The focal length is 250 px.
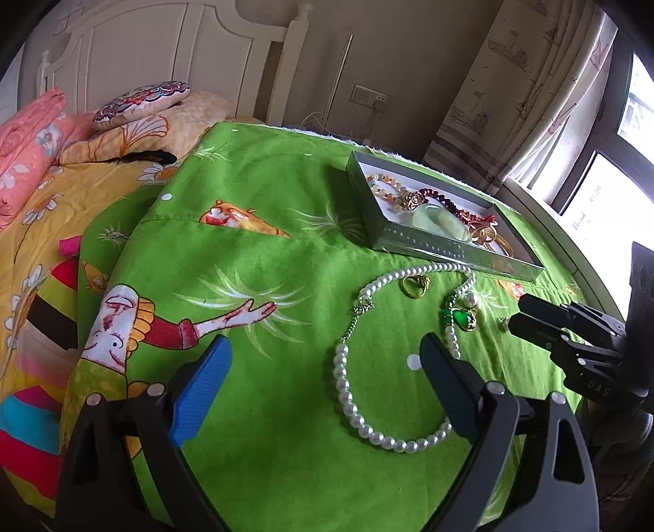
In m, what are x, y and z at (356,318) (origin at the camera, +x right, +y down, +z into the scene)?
(0.020, 0.032, 0.164)

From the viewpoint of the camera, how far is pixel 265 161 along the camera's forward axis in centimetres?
28.7

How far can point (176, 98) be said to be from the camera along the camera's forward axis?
1.903 feet

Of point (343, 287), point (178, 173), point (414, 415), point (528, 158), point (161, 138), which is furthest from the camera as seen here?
point (528, 158)

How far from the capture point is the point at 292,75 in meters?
0.765

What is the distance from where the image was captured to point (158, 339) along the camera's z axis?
111mm

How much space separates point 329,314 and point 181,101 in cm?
91.5

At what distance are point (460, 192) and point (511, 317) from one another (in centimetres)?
28.4

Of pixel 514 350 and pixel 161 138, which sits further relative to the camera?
pixel 161 138

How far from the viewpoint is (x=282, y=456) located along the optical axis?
0.306 ft

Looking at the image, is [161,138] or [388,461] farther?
[161,138]

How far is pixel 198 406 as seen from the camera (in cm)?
7.4

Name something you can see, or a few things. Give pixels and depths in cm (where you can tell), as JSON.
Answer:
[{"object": "green bedspread", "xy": [254, 246], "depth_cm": 17.9}, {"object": "pearl necklace", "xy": [348, 389]}, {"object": "green pendant", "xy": [460, 317], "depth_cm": 18.7}, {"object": "grey tray", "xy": [433, 246], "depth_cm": 21.9}, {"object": "gold ring", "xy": [415, 285]}]

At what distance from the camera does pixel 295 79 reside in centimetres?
80.7

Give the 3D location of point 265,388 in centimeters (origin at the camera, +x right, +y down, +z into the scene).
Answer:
(-3.1, 6.1, 11.7)

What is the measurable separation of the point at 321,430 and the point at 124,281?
146mm

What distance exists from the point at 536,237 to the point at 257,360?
687 millimetres

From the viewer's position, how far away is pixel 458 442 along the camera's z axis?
0.114 meters
